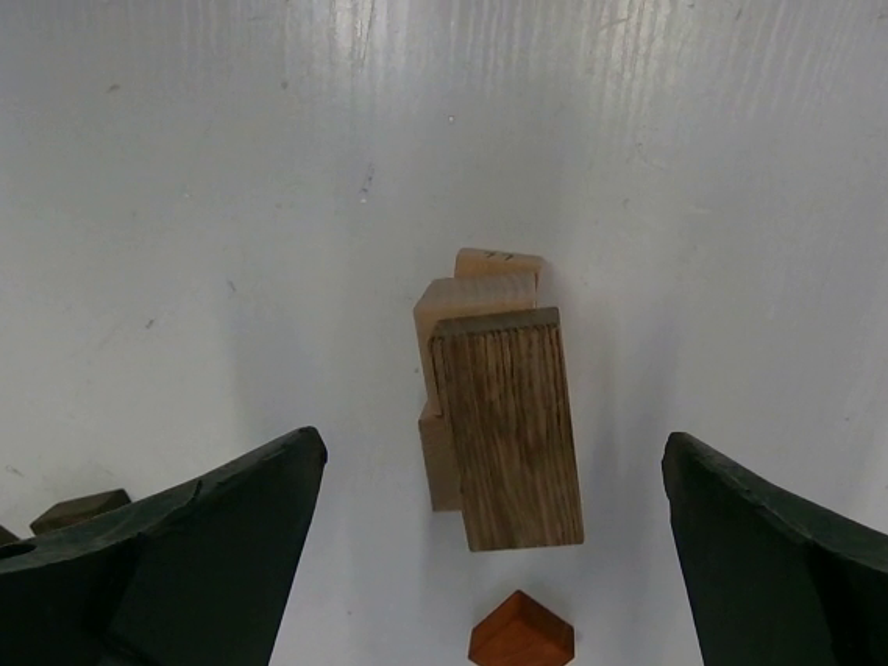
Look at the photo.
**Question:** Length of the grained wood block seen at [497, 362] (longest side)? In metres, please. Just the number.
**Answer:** 0.059

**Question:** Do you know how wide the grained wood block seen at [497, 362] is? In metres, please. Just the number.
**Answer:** 0.027

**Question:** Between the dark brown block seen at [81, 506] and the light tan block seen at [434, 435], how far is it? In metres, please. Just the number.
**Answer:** 0.161

